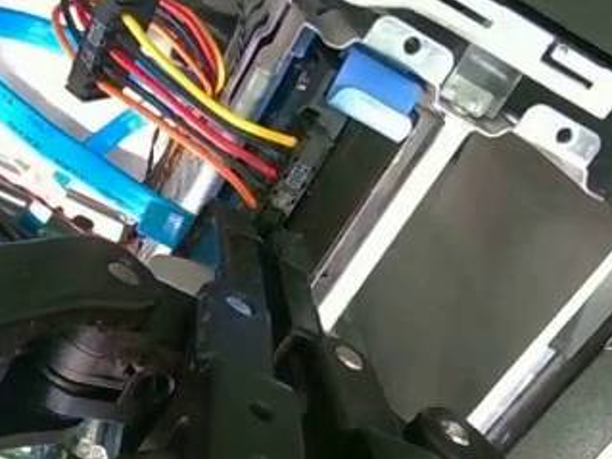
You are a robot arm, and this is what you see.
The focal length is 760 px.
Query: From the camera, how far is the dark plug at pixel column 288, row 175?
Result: The camera sees the dark plug at pixel column 288, row 175 at a depth of 15.5 cm.
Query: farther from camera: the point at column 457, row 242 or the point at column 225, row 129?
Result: Of the point at column 457, row 242 and the point at column 225, row 129, the more distant from the viewpoint is the point at column 457, row 242.
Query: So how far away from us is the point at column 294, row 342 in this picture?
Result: The depth of the point at column 294, row 342 is 13.1 cm.
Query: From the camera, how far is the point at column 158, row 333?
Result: In this image, the depth of the point at column 158, row 333 is roughly 11.0 cm.
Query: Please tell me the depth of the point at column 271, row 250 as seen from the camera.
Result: In this image, the depth of the point at column 271, row 250 is roughly 15.4 cm.
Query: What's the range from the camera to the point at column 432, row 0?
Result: In this image, the depth of the point at column 432, row 0 is roughly 13.6 cm.
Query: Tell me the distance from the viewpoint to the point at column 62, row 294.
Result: The distance from the camera to the point at column 62, row 294 is 9.6 cm.
